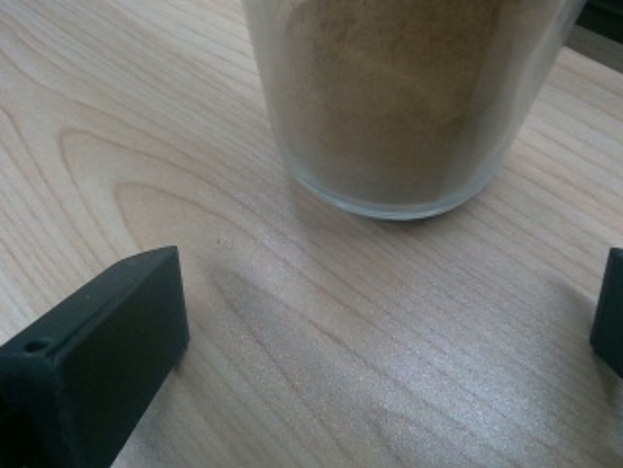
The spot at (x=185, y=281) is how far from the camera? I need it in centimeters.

7.3 centimeters

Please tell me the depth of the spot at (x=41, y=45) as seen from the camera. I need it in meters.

0.105 meters

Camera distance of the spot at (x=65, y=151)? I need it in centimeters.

8.9 centimeters

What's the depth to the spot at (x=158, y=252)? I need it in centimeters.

5.6 centimeters

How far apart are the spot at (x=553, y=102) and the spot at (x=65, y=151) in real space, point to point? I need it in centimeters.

10.0 centimeters

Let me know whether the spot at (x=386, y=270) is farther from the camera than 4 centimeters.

Yes

